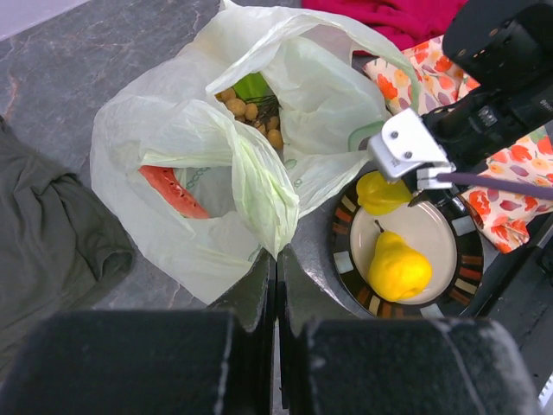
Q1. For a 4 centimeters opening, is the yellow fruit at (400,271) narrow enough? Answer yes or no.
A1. No

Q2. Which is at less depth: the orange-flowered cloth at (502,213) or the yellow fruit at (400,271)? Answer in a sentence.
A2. Measured from the camera, the closer of the orange-flowered cloth at (502,213) and the yellow fruit at (400,271) is the yellow fruit.

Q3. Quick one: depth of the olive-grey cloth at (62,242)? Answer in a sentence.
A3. The camera sees the olive-grey cloth at (62,242) at a depth of 36.9 centimeters.

